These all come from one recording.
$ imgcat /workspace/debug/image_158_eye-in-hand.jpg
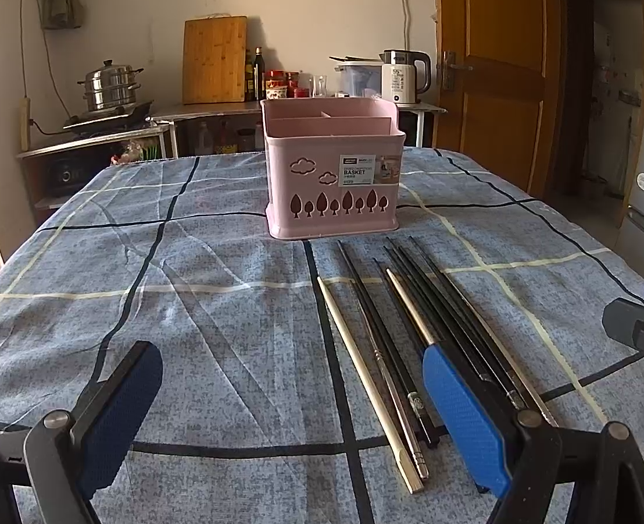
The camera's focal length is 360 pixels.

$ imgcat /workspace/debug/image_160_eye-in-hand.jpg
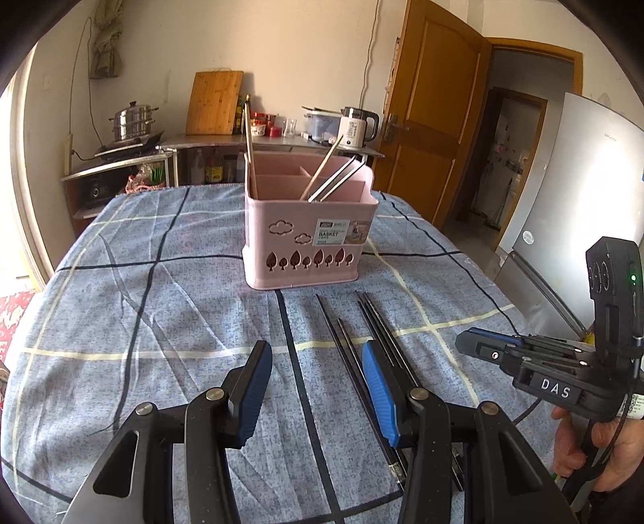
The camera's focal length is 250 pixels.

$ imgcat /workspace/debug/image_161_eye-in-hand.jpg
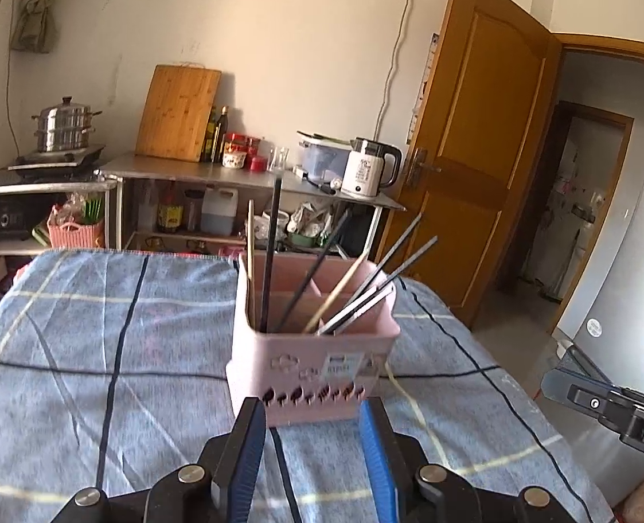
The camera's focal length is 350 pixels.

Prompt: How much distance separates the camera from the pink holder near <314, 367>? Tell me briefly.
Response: Close to 30.7 centimeters.

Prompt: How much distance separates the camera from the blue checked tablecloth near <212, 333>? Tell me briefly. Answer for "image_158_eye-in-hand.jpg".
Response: Approximately 25.1 centimeters.

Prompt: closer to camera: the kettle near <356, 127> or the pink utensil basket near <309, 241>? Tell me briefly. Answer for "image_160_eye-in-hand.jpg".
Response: The pink utensil basket, by the look of it.

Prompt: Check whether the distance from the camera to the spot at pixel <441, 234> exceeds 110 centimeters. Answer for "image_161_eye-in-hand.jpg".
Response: yep

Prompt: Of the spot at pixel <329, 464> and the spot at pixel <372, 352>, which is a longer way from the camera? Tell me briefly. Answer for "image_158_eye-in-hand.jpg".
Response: The more distant is the spot at pixel <372, 352>.

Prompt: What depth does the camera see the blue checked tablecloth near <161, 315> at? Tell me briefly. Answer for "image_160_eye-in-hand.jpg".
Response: 22.5 centimeters.

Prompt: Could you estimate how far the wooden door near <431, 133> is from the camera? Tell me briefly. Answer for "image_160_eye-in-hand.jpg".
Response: Roughly 129.2 centimeters.

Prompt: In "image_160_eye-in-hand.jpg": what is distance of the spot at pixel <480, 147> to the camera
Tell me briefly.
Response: It's 231.8 centimeters away.

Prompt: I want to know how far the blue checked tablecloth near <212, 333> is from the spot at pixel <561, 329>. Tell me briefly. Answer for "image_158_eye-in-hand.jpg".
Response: My estimate is 28.1 centimeters.

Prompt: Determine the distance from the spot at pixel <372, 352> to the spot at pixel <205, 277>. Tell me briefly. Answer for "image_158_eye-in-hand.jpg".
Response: I get 16.4 centimeters.

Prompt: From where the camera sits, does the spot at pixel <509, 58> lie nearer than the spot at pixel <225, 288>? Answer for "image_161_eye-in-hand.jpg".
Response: nope

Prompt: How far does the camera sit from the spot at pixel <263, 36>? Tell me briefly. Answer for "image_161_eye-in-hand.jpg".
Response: Maybe 140.0 centimeters.

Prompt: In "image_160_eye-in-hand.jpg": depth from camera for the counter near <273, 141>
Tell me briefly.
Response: Around 114.2 centimeters.

